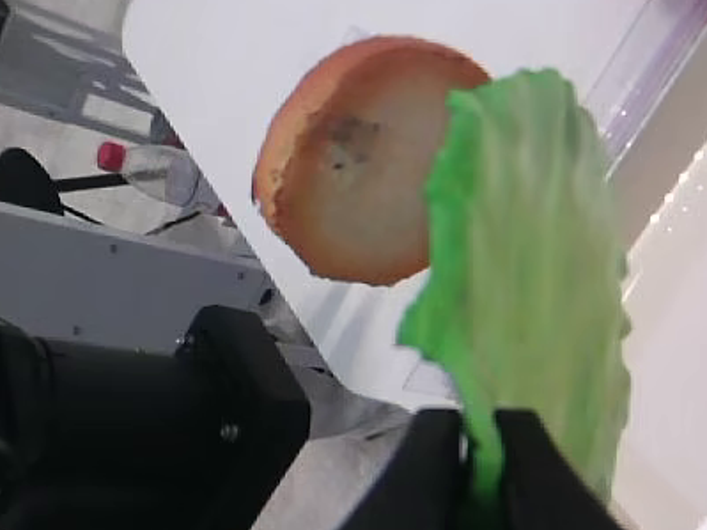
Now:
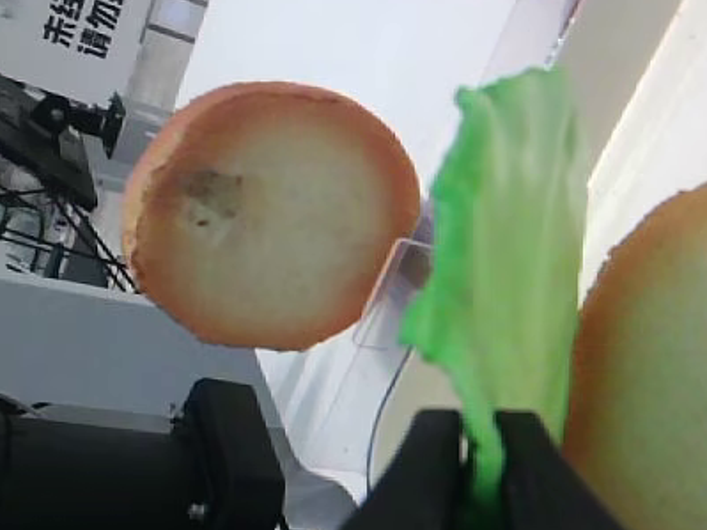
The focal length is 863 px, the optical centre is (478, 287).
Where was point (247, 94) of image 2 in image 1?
[396, 49]
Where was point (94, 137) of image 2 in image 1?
out of view
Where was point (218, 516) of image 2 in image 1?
[250, 437]
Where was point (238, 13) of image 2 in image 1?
out of view
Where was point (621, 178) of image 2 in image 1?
out of view
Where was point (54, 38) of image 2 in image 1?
out of view
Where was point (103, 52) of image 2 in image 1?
out of view
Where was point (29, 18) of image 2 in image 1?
out of view
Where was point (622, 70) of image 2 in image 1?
out of view
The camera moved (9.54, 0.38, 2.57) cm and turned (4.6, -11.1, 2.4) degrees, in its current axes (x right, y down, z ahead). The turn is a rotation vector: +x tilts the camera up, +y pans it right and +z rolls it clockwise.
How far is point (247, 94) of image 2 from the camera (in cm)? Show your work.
Match in image 1: (396, 49)
Lens distortion: small
Without the rotation = (396, 49) rotated by (-4.6, 11.1, -2.4) degrees = (555, 122)
Parallax in x = 555 - 247 = 308 px
Pixels from centre = 555 - 478 = 77 px
Depth = (focal length * move right - pixels from centre * move ahead) / parallax = (863 * 9.54 - 77 * 2.57) / 308 = (8233.02 - 197.89) / 308 = 8035.13 / 308 = 26.1 cm
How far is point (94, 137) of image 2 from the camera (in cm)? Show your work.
Match in image 1: out of view, so can't triangulate
Depth by eye ≈ 109.9 cm
